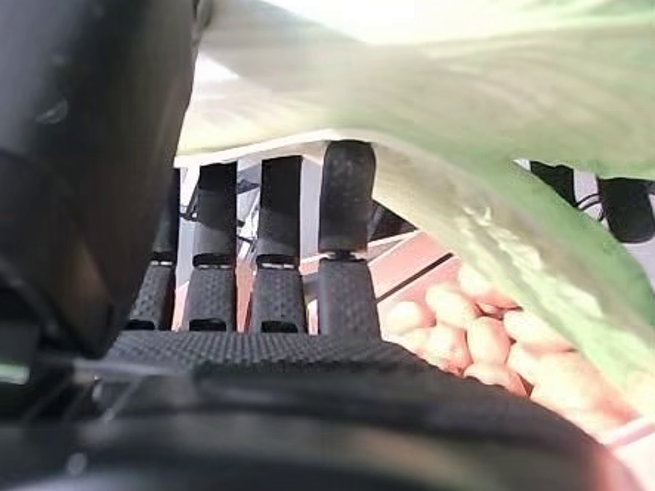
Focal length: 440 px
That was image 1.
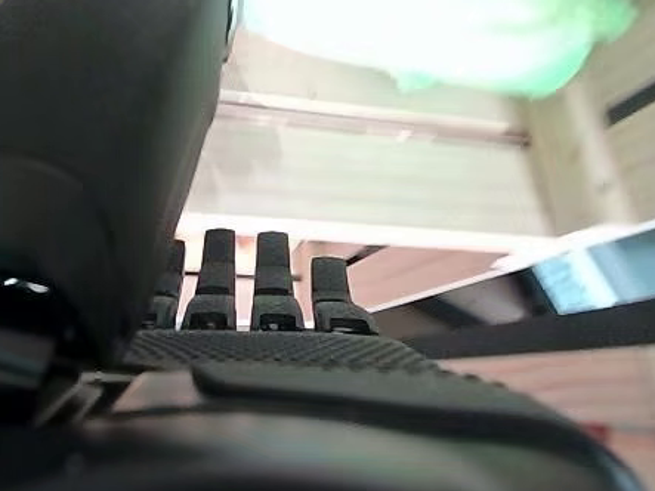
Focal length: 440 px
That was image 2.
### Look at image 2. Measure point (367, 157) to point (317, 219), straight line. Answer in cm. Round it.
Approx. 5 cm

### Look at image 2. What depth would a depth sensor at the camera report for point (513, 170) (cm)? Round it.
Approx. 29 cm

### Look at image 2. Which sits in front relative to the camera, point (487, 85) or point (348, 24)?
Point (348, 24)

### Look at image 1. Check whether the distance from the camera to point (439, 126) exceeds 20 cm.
No

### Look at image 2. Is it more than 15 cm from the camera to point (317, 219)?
Yes

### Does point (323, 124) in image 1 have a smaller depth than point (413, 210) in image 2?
Yes

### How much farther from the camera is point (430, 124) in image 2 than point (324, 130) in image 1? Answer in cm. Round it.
15 cm

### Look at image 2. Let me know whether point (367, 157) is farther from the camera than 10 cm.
Yes

